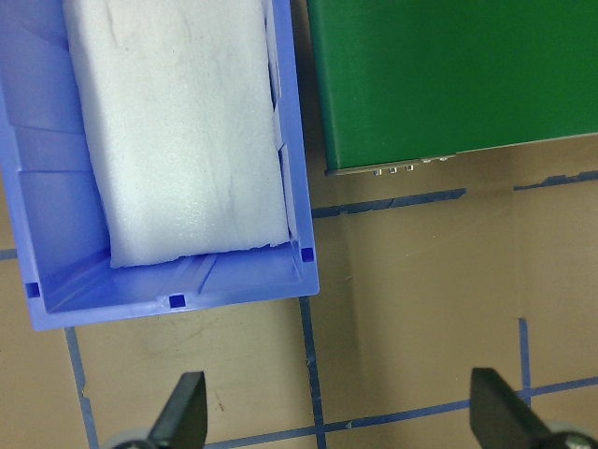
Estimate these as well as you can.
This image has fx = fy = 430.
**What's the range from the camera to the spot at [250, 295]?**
30.6 centimeters.

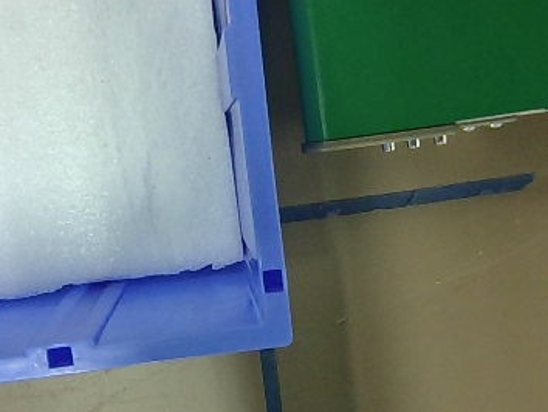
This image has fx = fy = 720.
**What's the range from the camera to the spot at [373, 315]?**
46.1 centimeters.

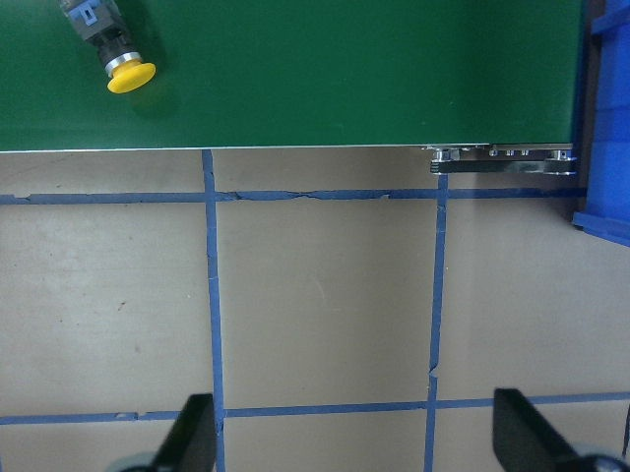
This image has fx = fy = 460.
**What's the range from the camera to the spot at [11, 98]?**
36.3 centimeters.

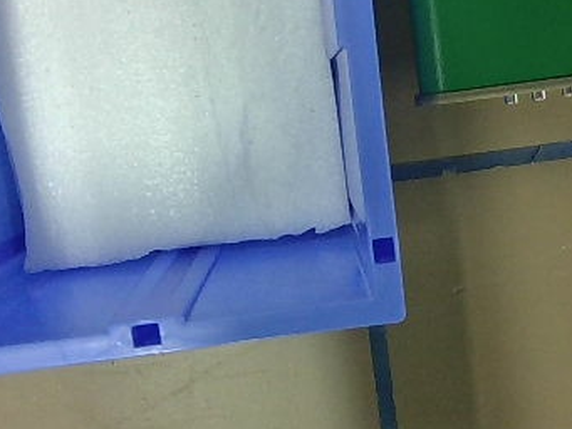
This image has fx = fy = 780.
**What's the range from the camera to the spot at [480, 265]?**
44.4 centimeters.

